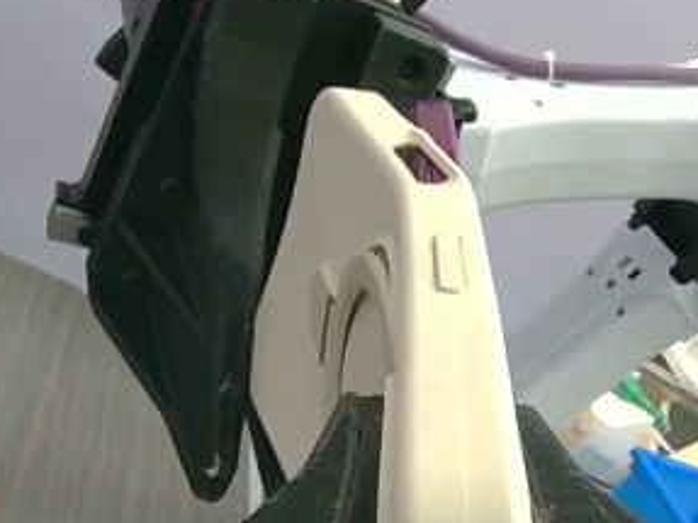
Q: the depth at the spot at pixel <443, 512>?
A: Its depth is about 9.1 cm.
Q: In this image, is the spot at pixel <35, 20> over 53 cm away from the camera? (yes/no)
A: Yes
Q: I need to know if the spot at pixel <64, 115> is closer than 200 cm to the camera. (yes/no)
A: Yes
Q: Judge whether the spot at pixel <662, 93> lies more than 60 cm away from the camera. (yes/no)
A: No
Q: What's the range from the camera to the spot at pixel <178, 57>?
A: Maybe 24.3 cm.
Q: Which is nearer to us in this shot, the spot at pixel <597, 169> or the spot at pixel <193, 154>?
A: Going with the spot at pixel <193, 154>.
